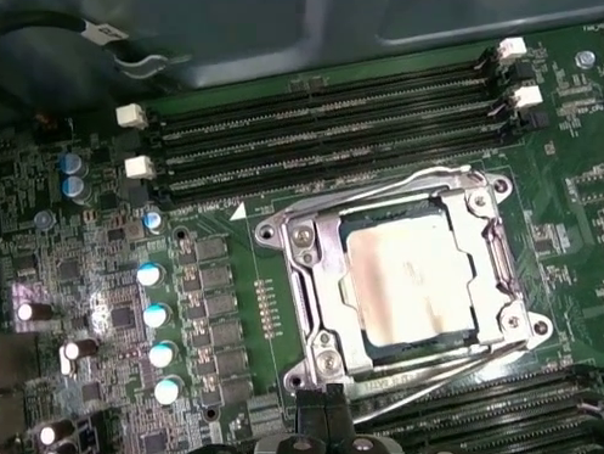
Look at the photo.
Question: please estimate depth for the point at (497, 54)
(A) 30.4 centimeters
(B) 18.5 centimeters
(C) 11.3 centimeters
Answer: B

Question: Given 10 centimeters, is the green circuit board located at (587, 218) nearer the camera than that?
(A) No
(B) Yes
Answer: A

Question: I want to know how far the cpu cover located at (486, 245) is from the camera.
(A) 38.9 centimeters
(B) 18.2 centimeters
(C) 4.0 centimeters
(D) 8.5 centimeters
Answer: B

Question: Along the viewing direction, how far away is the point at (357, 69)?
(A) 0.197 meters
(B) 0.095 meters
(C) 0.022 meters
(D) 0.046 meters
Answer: A

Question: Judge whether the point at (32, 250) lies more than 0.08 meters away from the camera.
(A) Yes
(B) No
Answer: A

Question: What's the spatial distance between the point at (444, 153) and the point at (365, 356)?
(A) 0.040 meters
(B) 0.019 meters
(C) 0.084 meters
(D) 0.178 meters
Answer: C

